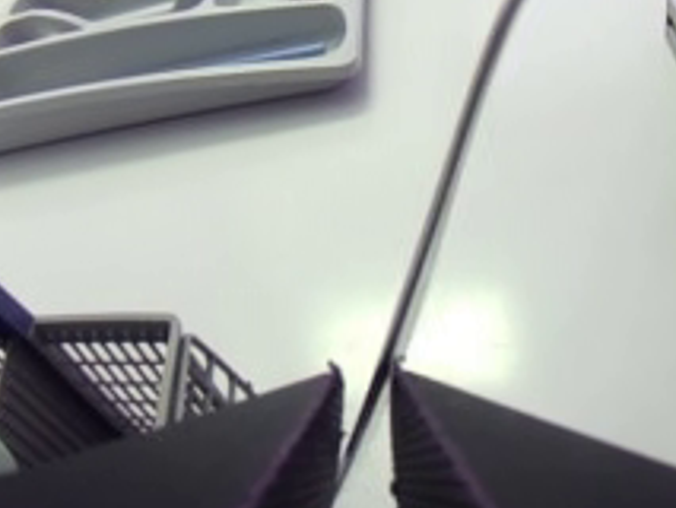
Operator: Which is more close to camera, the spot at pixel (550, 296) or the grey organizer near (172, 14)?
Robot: The spot at pixel (550, 296).
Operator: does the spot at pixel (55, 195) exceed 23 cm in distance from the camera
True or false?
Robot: True.
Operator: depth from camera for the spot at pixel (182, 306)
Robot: 41.0 cm.
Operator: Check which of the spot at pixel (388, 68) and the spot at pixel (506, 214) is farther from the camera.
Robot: The spot at pixel (388, 68).
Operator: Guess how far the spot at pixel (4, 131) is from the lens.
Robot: 53.6 cm.
